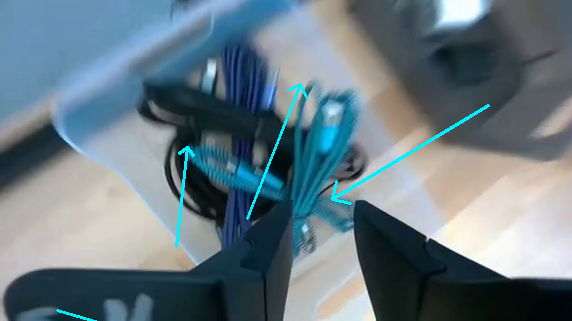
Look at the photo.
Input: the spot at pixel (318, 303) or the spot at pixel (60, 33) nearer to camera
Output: the spot at pixel (60, 33)
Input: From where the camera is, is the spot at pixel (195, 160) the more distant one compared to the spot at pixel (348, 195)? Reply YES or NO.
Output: NO
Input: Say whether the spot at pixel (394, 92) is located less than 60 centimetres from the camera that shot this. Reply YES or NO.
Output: YES
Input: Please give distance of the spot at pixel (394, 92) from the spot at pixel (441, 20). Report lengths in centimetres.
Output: 6.4 centimetres
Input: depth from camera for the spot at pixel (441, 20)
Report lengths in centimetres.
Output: 23.1 centimetres
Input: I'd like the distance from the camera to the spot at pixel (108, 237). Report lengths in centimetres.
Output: 21.4 centimetres
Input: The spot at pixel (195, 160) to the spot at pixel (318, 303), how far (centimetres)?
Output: 17.3 centimetres
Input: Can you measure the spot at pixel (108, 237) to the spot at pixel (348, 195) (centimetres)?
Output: 19.1 centimetres
